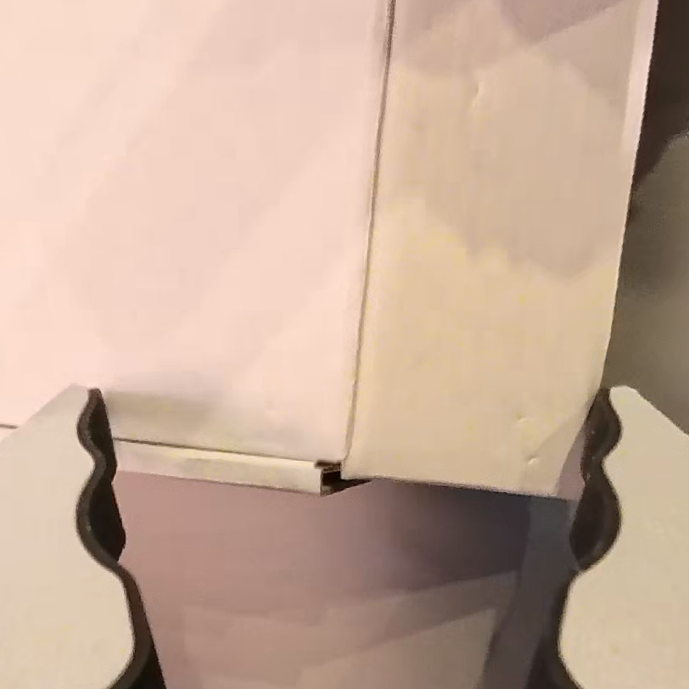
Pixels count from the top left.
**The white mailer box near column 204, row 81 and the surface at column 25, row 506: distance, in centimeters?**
about 8.4 cm

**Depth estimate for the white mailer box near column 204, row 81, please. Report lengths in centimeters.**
about 13.5 cm

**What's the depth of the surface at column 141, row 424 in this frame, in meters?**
about 0.132 m

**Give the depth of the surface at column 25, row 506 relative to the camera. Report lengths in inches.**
about 3.6 in

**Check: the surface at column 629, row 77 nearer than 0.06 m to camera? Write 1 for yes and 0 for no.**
0

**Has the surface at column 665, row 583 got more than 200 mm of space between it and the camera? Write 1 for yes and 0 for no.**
0

